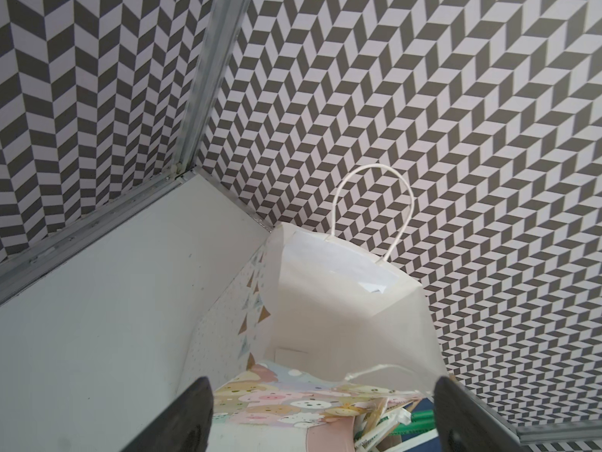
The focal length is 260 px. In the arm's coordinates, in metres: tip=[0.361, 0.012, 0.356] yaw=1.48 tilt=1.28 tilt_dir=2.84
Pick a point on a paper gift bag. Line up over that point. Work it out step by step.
Paper gift bag: pixel (340, 303)
Going straight down, the gripper lands: below the picture
Error right in the picture ≈ 0.160 m
Error up in the picture ≈ 0.157 m
Picture right, in the arm's axes = (cos(yaw), sin(yaw)) = (cos(1.48), sin(1.48)) = (0.091, 0.996)
Picture up, in the arm's axes = (-sin(yaw), cos(yaw)) = (-0.996, 0.091)
Move = error right × picture right + error up × picture up = 0.160 × (0.091, 0.996) + 0.157 × (-0.996, 0.091) = (-0.142, 0.174) m
New position = tip + move = (0.361, 0.012) + (-0.142, 0.174) = (0.219, 0.186) m
Length of the move = √((-0.142)² + 0.174²) = 0.225 m
Lined up to begin with (within 0.02 m)? 0.225 ≥ 0.02, so no
